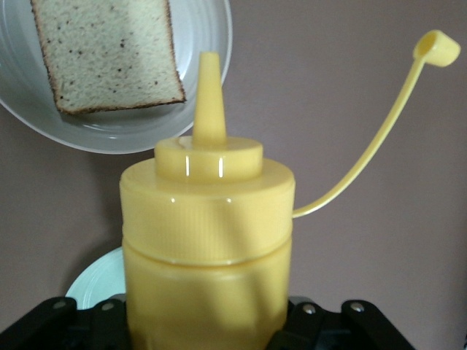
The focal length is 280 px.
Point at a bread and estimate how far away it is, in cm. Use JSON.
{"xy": [109, 55], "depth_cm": 22.9}
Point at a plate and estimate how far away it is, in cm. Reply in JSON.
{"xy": [201, 22], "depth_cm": 24.4}
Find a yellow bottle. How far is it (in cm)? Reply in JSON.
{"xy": [206, 205], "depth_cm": 7.8}
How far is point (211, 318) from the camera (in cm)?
8.6
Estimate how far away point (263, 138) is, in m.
0.30
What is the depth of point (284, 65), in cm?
28.6
